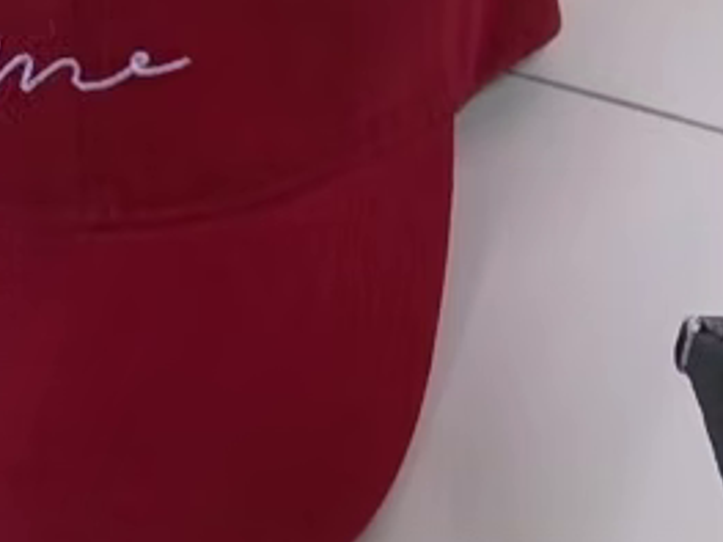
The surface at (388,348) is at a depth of 200 millimeters.
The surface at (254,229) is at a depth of 192 millimeters.
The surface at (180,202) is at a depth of 187 millimeters.
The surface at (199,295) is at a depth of 187 millimeters.
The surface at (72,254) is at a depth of 184 millimeters.
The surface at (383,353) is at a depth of 200 millimeters.
